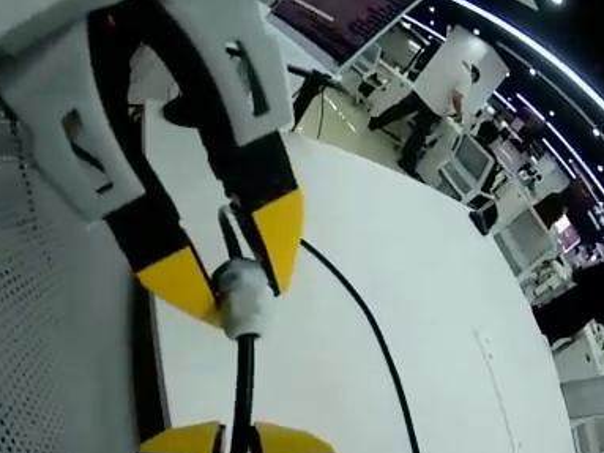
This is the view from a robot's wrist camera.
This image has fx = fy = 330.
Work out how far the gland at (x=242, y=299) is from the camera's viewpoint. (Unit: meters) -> approx. 0.12 meters
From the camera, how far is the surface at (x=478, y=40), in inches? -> approx. 181 inches
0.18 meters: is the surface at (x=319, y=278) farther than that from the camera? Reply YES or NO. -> YES
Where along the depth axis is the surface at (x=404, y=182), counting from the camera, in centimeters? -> approx. 86 centimeters
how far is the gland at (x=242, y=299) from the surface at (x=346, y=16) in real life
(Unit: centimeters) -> approx. 65 centimeters
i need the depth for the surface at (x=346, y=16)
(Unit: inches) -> approx. 22 inches
